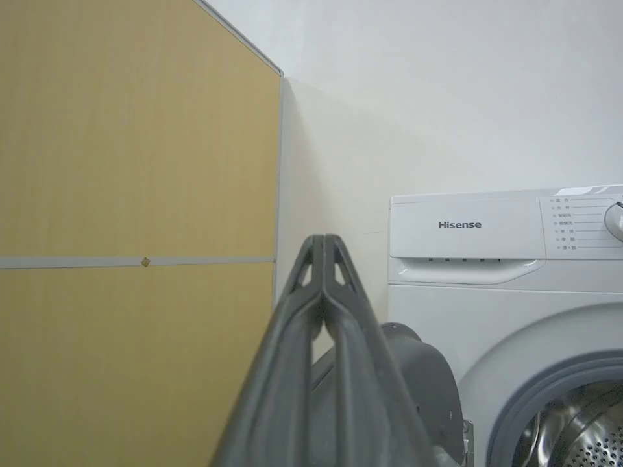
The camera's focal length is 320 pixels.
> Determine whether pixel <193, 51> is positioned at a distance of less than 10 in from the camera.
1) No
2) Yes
1
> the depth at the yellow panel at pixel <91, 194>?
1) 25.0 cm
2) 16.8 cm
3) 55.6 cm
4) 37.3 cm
3
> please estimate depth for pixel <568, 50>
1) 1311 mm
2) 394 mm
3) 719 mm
3
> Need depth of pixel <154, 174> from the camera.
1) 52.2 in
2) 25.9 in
2
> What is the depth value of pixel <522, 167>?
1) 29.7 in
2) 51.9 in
1
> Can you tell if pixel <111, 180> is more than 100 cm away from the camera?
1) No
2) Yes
1
